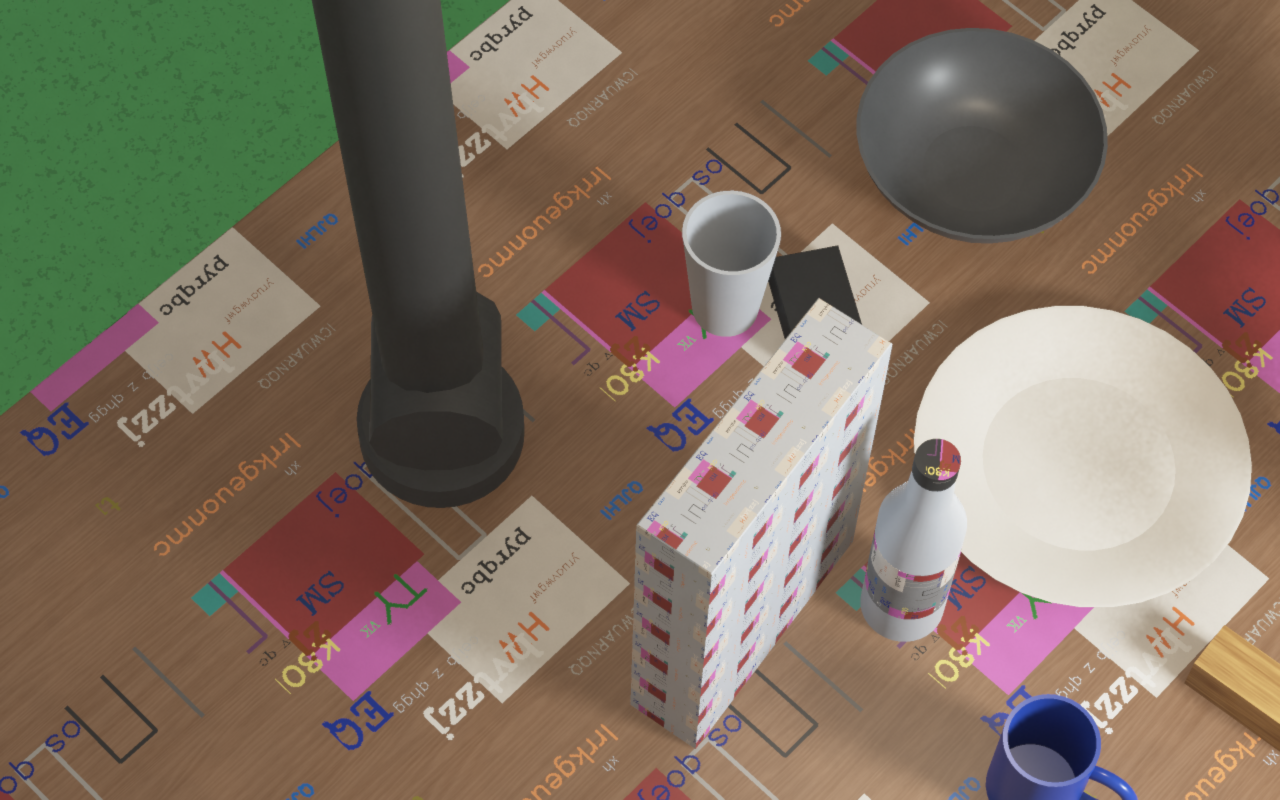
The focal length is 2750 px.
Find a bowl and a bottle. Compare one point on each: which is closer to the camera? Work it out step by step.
Bowl: at (981, 135), depth ≈ 215.3 cm
Bottle: at (916, 547), depth ≈ 182.7 cm
Depths: 182.7 < 215.3
Closer to the camera: bottle
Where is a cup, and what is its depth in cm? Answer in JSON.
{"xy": [729, 246], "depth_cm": 205.3}
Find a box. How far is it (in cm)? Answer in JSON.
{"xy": [754, 522], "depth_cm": 167.4}
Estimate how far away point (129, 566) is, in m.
1.976
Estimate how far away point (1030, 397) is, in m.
2.046
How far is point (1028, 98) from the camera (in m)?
2.151
